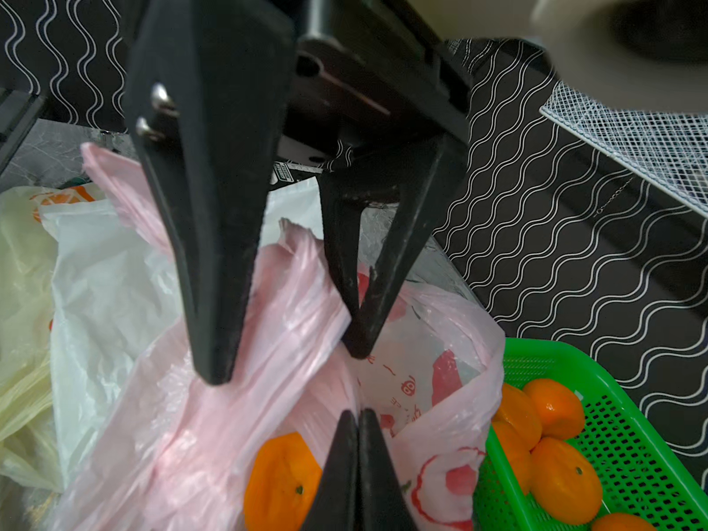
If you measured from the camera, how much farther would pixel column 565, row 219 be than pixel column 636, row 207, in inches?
3.0 in
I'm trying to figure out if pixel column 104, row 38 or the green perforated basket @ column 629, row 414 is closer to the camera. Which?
The green perforated basket @ column 629, row 414
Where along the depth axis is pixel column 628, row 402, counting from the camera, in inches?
15.1 in
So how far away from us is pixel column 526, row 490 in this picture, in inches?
11.7 in
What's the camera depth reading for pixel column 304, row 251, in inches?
4.3 in
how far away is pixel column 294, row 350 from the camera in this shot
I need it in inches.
3.9 in
